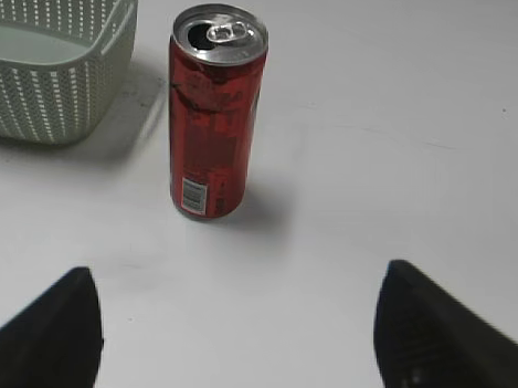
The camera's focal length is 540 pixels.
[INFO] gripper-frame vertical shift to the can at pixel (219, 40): 1 in up
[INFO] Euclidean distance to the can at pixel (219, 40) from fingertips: 8 in
